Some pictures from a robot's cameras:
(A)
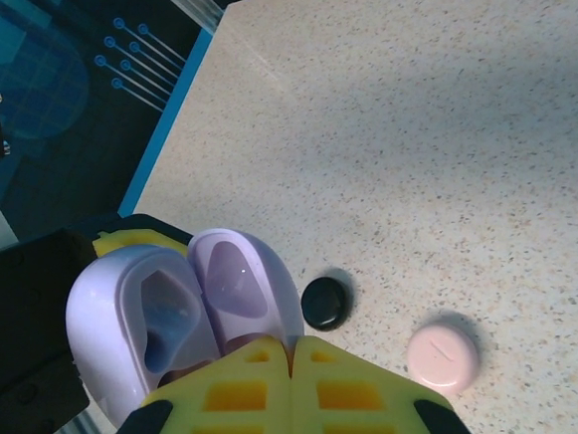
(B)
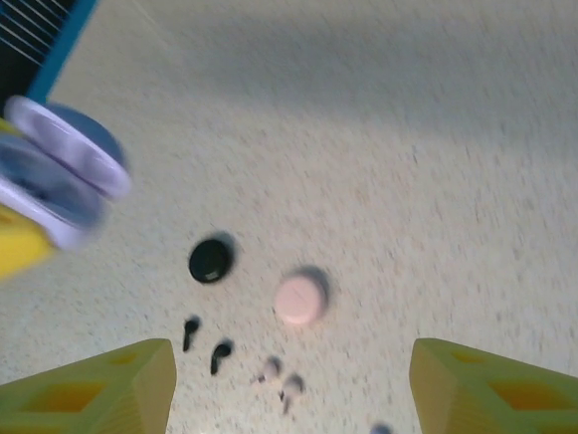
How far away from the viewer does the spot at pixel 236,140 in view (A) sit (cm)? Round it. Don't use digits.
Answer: fifty-five centimetres
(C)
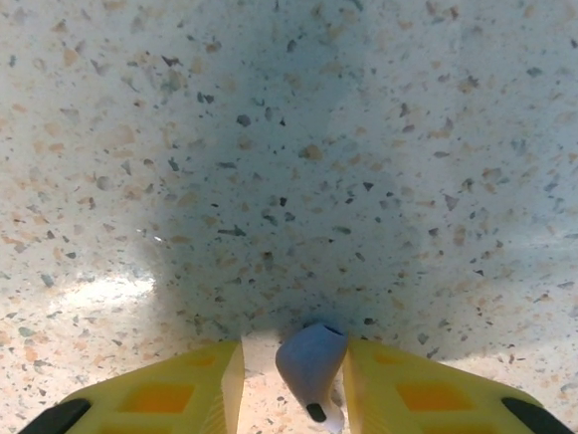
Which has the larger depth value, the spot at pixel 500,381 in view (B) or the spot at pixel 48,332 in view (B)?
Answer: the spot at pixel 48,332 in view (B)
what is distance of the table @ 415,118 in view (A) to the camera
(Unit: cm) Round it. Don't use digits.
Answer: thirty-eight centimetres
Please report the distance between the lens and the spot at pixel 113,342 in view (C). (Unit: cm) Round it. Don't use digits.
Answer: nine centimetres
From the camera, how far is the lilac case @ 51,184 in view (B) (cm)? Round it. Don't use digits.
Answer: fourteen centimetres
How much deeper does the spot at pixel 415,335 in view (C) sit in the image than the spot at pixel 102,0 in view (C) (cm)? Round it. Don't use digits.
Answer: three centimetres
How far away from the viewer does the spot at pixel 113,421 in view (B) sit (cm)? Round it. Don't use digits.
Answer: six centimetres
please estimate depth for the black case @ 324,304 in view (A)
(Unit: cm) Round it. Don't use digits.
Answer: thirty-five centimetres
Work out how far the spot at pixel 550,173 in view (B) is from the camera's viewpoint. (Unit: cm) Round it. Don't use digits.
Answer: thirty-three centimetres
